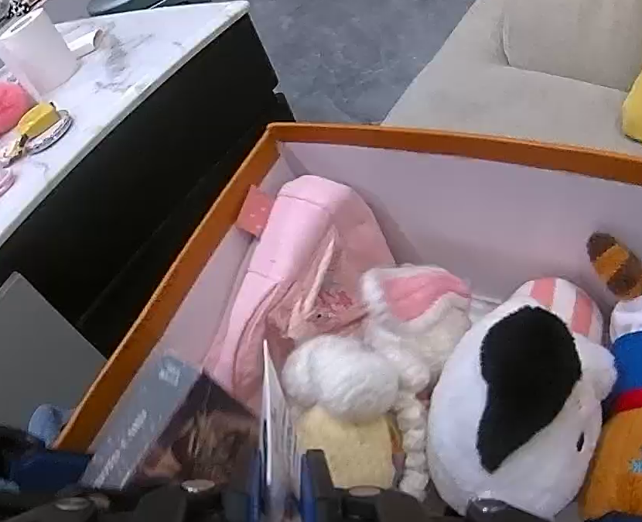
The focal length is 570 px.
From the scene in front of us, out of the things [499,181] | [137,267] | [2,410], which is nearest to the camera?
[499,181]

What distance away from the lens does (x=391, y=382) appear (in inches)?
8.37

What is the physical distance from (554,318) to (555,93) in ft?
1.048

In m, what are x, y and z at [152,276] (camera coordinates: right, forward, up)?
(-0.225, 0.756, -0.019)

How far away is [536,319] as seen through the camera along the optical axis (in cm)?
17.8

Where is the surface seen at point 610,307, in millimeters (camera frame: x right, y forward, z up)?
(126, 229, -17)

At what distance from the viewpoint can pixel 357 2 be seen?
1547 mm

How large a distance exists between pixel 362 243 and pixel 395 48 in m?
1.165

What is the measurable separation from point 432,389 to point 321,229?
0.083 meters

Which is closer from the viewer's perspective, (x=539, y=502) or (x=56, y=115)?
(x=539, y=502)

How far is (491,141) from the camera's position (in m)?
0.213

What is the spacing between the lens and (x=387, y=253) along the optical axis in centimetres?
27.5

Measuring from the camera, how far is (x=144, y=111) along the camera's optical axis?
65.5 centimetres

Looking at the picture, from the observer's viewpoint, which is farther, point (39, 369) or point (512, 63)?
point (39, 369)

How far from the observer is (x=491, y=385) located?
0.589ft

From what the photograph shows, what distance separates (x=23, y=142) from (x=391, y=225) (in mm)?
536

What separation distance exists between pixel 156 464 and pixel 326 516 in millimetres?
109

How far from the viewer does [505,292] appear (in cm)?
26.6

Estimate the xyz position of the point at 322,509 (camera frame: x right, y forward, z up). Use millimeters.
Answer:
(1, 93, -42)

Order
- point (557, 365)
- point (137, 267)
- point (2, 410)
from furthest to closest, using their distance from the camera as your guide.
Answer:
point (137, 267) → point (2, 410) → point (557, 365)

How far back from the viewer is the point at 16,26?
0.708 meters

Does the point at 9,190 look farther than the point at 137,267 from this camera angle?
No
